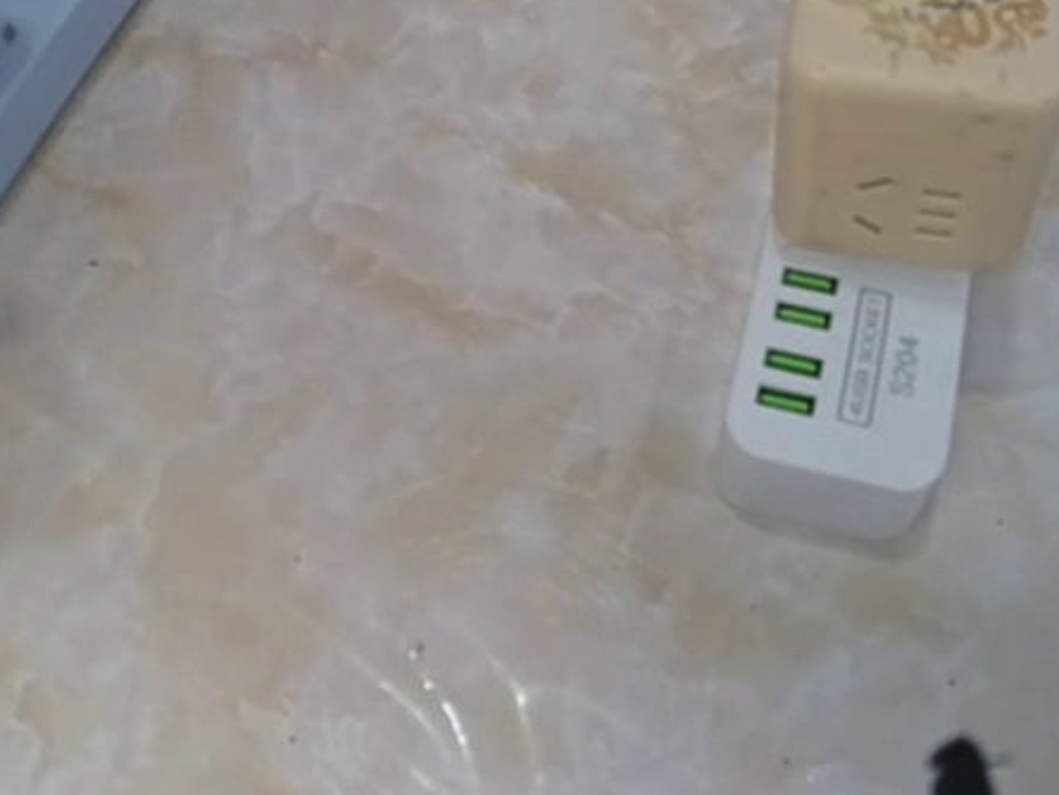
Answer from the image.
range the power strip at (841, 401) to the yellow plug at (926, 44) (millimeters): 79
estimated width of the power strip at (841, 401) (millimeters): 48
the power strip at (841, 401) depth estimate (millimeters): 252
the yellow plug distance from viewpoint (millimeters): 221
